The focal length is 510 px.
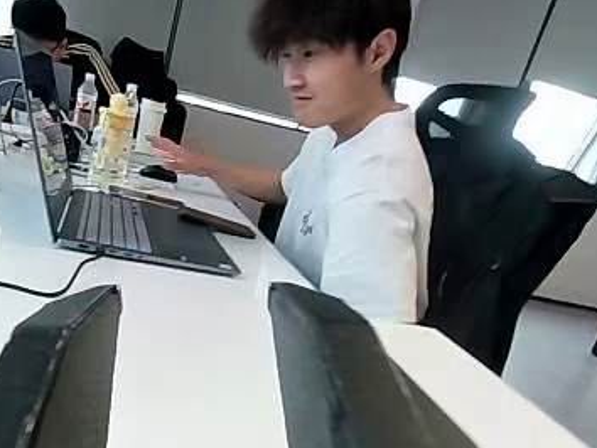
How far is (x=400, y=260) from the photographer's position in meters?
0.79

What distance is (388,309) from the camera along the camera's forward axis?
0.76 meters

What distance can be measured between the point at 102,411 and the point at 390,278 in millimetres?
706

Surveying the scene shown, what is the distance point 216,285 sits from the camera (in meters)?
0.64

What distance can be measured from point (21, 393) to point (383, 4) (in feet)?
2.97

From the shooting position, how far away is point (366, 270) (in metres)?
0.77

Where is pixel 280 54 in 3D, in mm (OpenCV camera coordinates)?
(-33, -280, 886)

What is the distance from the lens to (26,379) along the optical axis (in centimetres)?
5.8

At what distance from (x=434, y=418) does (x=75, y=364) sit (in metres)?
0.05

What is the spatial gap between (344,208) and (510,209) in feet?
1.08

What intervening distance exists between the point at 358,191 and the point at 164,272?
1.124 ft

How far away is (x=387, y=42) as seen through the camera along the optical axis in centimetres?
89.3

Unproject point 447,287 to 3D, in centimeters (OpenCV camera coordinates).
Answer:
(26.5, 11.8, 99.2)

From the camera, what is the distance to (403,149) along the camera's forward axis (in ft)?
2.88

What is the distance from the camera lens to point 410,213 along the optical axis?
81.7 cm

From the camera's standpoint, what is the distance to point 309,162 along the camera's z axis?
1022mm

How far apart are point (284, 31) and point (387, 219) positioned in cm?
34.8

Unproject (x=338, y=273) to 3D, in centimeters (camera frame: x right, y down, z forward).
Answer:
(5.7, 7.5, 77.7)
